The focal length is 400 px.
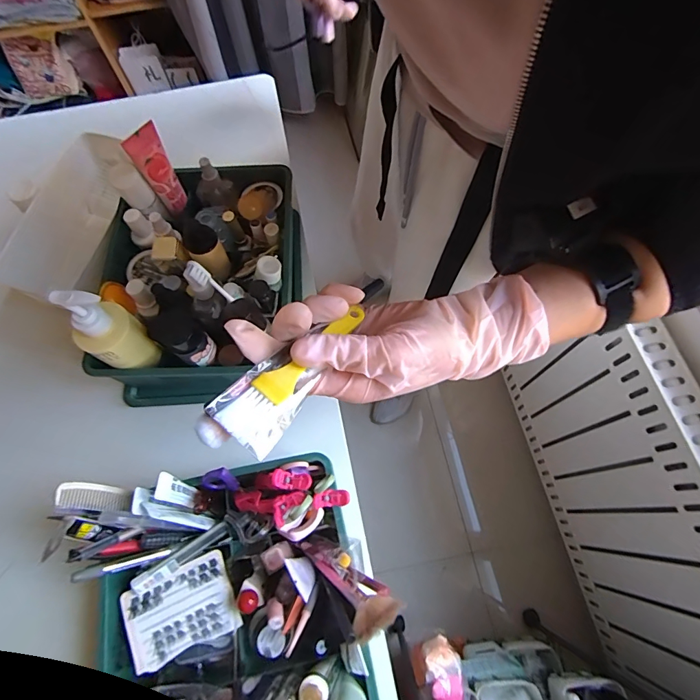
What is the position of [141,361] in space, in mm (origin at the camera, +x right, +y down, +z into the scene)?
(-237, 13, 456)

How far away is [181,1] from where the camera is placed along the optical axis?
3.958ft

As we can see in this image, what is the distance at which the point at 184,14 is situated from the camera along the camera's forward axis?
48.40 inches

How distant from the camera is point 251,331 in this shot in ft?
0.79

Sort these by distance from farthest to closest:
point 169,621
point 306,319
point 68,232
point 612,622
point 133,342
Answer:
point 612,622
point 68,232
point 133,342
point 169,621
point 306,319

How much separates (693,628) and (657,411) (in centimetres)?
36.1

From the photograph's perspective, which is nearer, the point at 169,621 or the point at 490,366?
the point at 490,366

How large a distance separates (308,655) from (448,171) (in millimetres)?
497

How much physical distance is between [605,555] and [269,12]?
1.74m

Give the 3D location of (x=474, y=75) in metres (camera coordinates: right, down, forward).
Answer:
(0.063, -0.138, 0.202)

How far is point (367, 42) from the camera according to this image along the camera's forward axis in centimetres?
126.8

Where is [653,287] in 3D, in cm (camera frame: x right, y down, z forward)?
(20.7, -4.2, 27.4)

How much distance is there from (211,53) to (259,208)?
3.713ft

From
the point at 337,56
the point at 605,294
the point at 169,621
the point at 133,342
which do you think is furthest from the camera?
the point at 337,56

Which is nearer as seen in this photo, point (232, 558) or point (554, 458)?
point (232, 558)

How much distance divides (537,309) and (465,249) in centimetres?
25.1

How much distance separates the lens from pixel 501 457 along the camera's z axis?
1327 mm

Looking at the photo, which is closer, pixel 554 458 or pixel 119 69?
pixel 554 458

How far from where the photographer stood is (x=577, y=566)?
3.119 ft

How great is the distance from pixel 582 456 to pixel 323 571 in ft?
2.24

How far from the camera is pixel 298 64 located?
4.644 feet

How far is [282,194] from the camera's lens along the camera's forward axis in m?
0.57

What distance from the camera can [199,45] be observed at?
1.29 m
